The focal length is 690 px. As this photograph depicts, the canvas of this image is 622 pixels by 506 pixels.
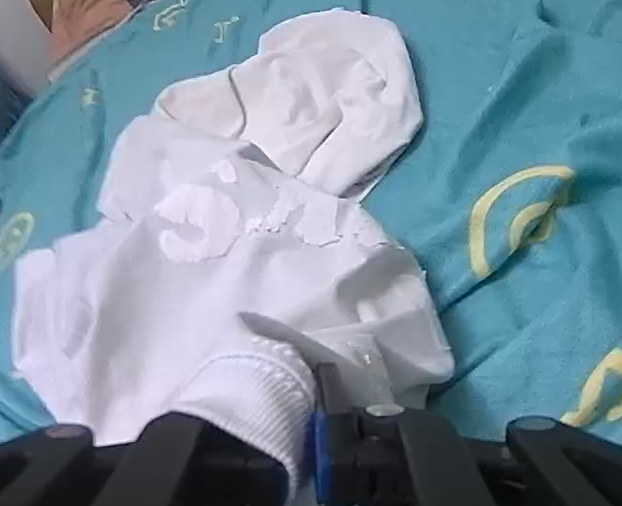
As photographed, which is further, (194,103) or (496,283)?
(194,103)

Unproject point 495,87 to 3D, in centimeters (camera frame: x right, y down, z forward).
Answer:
(11.6, -10.3, 41.4)

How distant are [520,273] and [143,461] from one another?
0.27 meters

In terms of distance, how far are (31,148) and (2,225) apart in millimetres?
144

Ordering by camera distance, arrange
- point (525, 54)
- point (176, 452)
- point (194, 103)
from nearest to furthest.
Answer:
point (176, 452), point (525, 54), point (194, 103)

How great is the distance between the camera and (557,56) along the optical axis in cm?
43.1

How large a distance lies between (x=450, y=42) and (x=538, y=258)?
0.26 meters

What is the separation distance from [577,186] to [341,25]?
278 mm

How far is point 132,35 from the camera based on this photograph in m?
0.91

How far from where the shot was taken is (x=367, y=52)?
1.690 ft

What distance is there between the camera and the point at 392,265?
0.823 feet

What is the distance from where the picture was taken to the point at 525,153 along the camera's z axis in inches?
14.93

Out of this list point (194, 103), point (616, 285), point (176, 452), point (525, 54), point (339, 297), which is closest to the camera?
point (176, 452)

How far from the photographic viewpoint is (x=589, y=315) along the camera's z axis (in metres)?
0.28

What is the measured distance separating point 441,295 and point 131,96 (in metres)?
0.54

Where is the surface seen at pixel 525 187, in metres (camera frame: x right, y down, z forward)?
(0.107, -0.032, 0.331)

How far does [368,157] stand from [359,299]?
0.20 meters

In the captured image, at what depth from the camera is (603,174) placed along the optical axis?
33.7 cm

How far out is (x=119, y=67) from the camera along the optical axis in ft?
2.74

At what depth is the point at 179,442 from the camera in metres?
0.09

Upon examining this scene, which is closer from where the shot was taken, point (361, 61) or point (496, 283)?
point (496, 283)

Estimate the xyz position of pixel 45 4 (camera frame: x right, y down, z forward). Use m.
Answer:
(-0.495, -0.461, 1.160)

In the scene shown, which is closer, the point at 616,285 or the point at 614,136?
the point at 616,285
